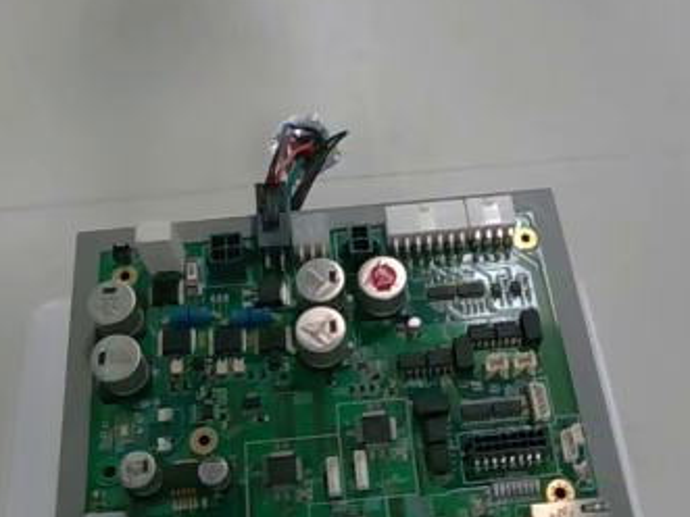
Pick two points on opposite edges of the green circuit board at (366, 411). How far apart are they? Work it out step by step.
Actual span: about 17.0 cm
Opposite edges: (91, 438), (574, 391)
Apparent span = sqrt((574 - 91)^2 + (438 - 391)^2) = 485 px
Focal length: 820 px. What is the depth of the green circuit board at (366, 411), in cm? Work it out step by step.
Distance = focal length * actual span / apparent span = 820 * 17.0 / 485 = 28.7 cm
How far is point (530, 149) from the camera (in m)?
0.519
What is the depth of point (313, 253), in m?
0.312
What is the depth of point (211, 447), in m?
0.284
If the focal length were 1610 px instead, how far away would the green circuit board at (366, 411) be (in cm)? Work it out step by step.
Distance = focal length * actual span / apparent span = 1610 * 17.0 / 485 = 56.4 cm
